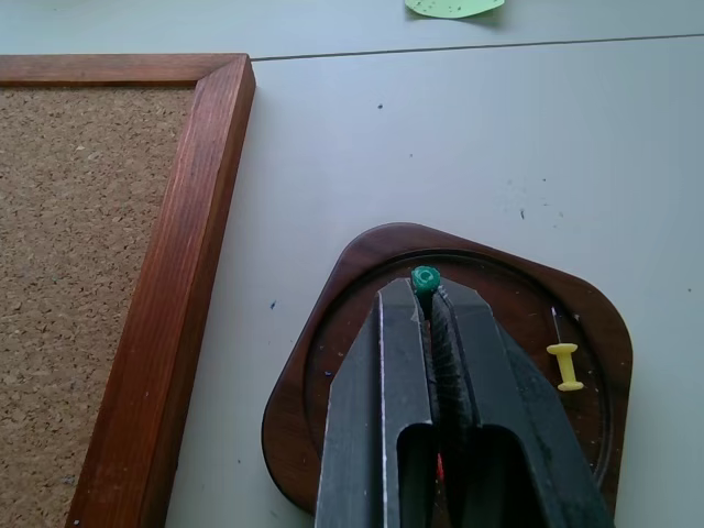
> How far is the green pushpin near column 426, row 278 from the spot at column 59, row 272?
4.8 inches
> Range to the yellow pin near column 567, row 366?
4.9 inches
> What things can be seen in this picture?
There is a framed cork board, a dark wooden tray, a yellow pushpin, a green pin held in a dark gripper, and part of a light green item on a white surface.
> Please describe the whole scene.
A dark gripper holds a small green pin above a rounded brown wooden tray on a white surface, with a yellow pushpin lying on the tray. A cork board with a reddish-brown wooden frame sits on the left. Small dark specks are scattered over the surface, and part of a light green item shows at the top.
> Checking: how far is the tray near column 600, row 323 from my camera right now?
5.1 inches
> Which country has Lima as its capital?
Lima is the capital of Peru.
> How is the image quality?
Slightly soft and grainy, with even lighting.
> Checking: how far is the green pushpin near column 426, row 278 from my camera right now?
3.7 inches
